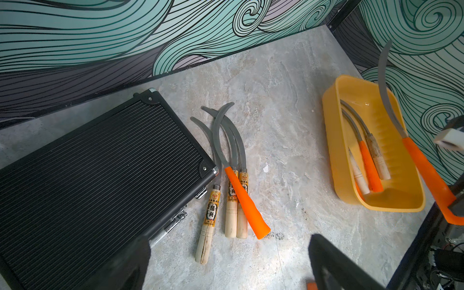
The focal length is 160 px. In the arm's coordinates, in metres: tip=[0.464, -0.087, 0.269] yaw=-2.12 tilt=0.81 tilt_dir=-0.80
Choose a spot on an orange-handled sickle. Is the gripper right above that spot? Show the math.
Orange-handled sickle: pixel (260, 228)
Spot straight below the gripper: (197, 214)
Gap right in the image: about 0.117 m
Gap up in the image: about -0.023 m
Image right, in the arm's axes = (cos(yaw), sin(yaw)) = (cos(-2.12), sin(-2.12)) = (-0.522, -0.853)
Image up, in the arm's axes = (-sin(yaw), cos(yaw)) = (0.853, -0.522)
Move = gap right * image right + gap up * image up = 0.117 * (-0.522, -0.853) + (-0.023) * (0.853, -0.522) = (-0.081, -0.088) m
Target = tip + move = (0.464, -0.087) + (-0.081, -0.088) = (0.383, -0.175) m
Distance to move = sqrt((-0.081)^2 + (-0.088)^2) = 0.120 m
Lined up (within 0.02 m)? 0.120 >= 0.02, so no
